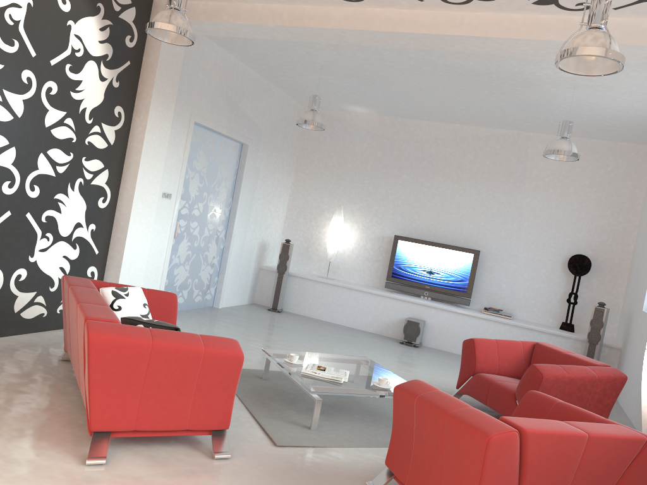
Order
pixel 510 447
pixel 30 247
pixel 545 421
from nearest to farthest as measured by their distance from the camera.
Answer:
1. pixel 510 447
2. pixel 545 421
3. pixel 30 247

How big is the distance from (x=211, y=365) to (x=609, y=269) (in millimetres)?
6860

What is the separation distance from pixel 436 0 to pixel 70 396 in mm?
4160

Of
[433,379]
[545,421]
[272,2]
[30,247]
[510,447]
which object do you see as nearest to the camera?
[510,447]

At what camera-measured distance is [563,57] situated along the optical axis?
3.28 m

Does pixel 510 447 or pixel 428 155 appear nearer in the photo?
pixel 510 447

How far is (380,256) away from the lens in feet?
30.7

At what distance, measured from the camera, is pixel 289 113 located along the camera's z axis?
9.39 metres

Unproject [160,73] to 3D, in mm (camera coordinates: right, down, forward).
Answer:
(-1722, -1782, 5907)

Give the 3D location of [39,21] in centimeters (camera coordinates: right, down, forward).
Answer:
(-238, -185, 469)

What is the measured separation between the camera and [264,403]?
14.6 feet

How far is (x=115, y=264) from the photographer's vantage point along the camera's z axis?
5.93 m

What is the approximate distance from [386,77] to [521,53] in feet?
8.06

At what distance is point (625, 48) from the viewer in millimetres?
4432

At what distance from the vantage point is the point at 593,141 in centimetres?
832

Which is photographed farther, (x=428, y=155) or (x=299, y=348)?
(x=428, y=155)

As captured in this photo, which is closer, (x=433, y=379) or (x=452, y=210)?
(x=433, y=379)

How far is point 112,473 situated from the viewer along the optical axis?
2929 millimetres

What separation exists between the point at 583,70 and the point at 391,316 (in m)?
5.64

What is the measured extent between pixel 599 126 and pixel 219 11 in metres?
5.21

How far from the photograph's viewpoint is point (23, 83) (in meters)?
4.66

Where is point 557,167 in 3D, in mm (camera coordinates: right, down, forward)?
(3539, -1141, 8470)

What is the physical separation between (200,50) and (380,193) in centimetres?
388
